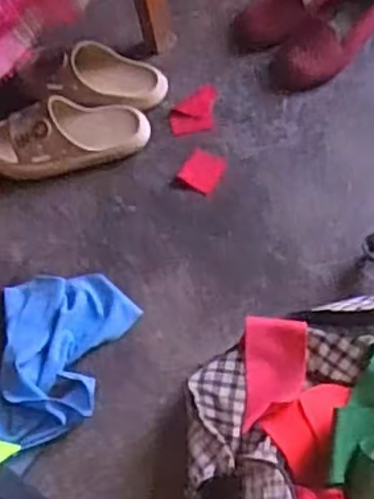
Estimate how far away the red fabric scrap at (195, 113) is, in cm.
105.7
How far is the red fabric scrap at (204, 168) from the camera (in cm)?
100.4
